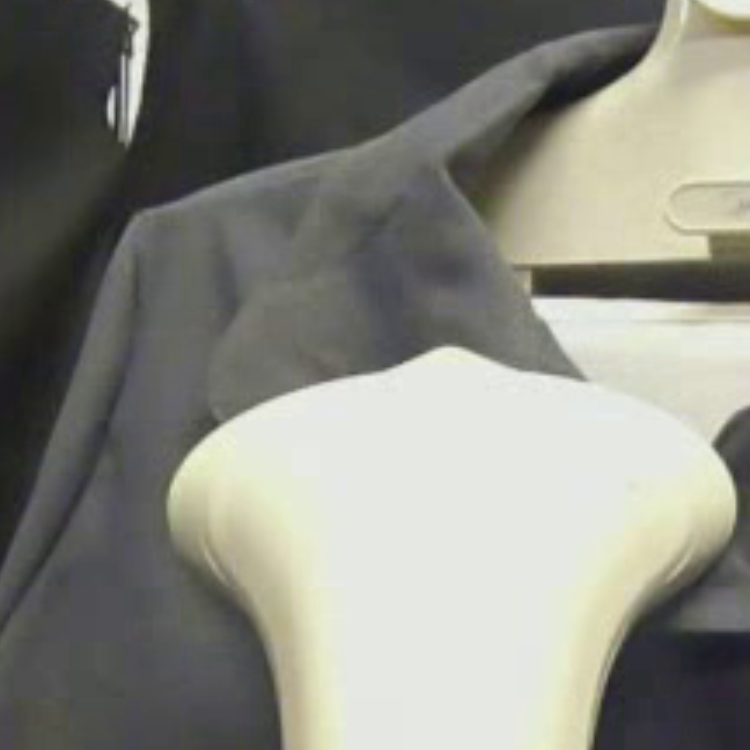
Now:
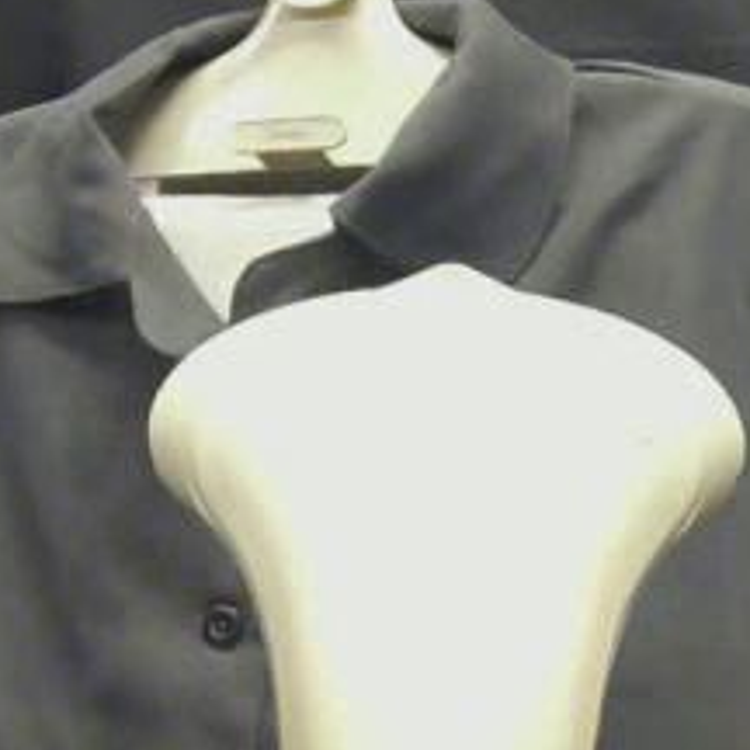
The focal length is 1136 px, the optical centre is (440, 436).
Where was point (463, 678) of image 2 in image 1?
moved
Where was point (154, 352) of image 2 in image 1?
hidden
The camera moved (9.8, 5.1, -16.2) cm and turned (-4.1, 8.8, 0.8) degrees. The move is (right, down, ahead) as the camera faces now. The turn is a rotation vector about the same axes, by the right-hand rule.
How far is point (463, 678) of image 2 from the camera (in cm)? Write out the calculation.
Same point in image 1: it moved, so can't triangulate
Depth: about 13.4 cm
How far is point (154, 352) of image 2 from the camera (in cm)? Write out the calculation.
Same point in image 1: hidden, so can't triangulate
Depth: about 40.6 cm
